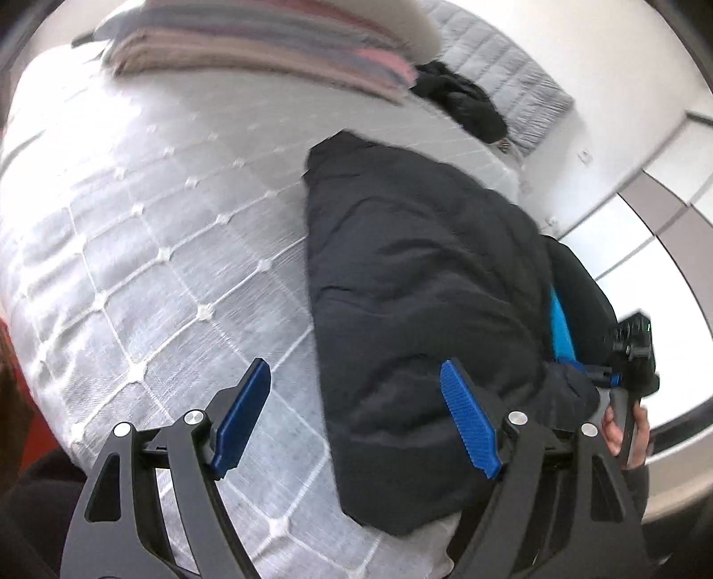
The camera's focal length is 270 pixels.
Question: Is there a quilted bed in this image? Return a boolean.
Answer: true

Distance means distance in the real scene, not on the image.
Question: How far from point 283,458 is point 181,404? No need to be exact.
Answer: 0.08 m

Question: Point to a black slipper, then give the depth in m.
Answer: can't see any black slipper

